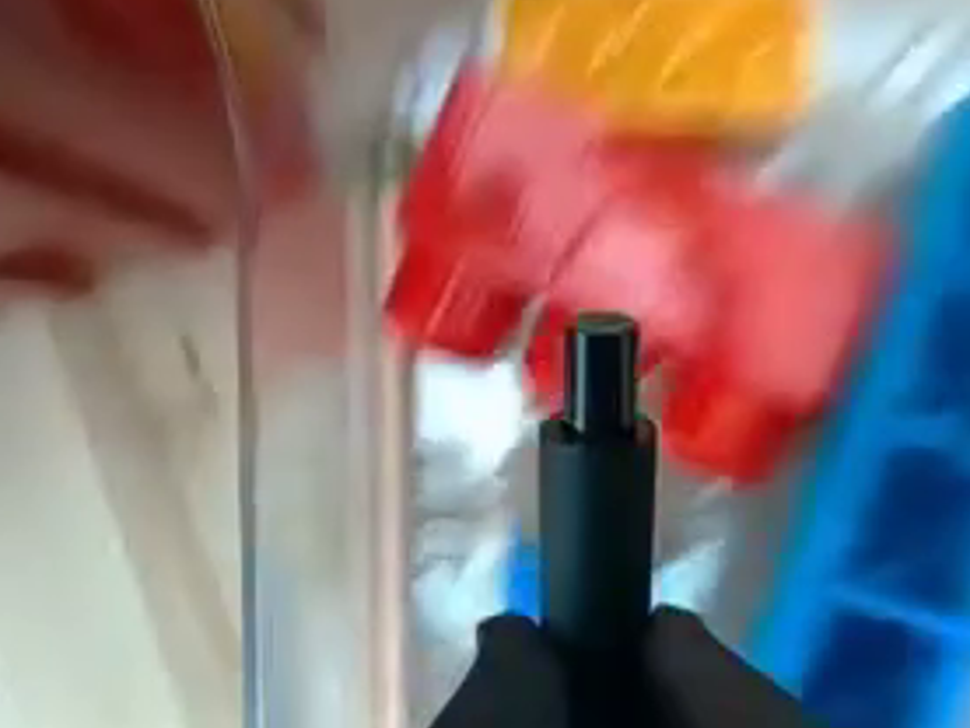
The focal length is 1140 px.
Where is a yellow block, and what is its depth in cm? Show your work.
Location: (670, 40)
Endpoints: (506, 45), (810, 45)
Size in the image = 810 − 506 = 304 px
Actual size ≈ 6.9 cm
Distance from the camera = focal length × actual size ÷ size in the image = 1140 × 6.9 ÷ 304 = 25.9 cm
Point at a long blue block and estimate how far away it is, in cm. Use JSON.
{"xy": [950, 425], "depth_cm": 20.0}
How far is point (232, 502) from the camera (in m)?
0.274
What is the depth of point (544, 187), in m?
0.243
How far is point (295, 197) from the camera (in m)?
0.269
